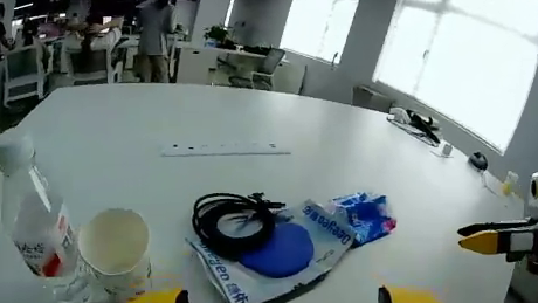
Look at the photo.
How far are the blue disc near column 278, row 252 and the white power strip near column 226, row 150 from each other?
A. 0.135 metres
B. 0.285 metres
B.
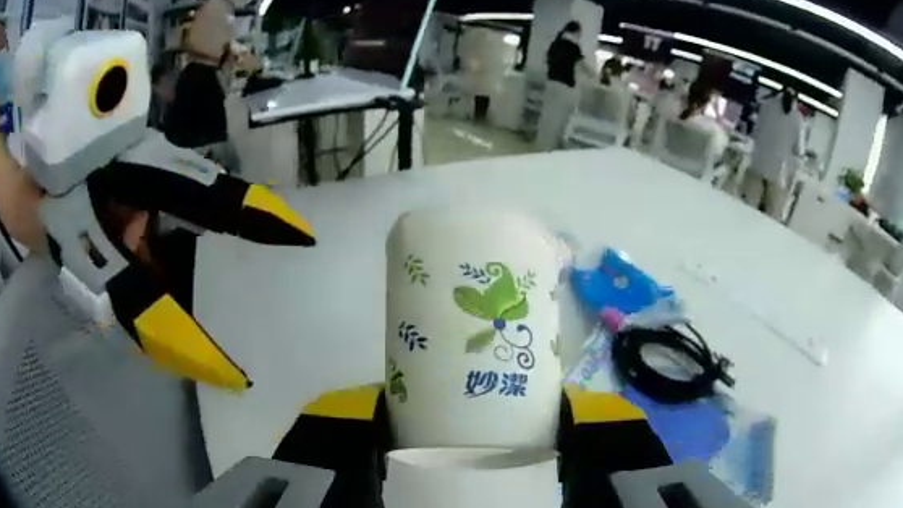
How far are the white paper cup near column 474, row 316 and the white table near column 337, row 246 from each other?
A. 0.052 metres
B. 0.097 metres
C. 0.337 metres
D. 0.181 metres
C.
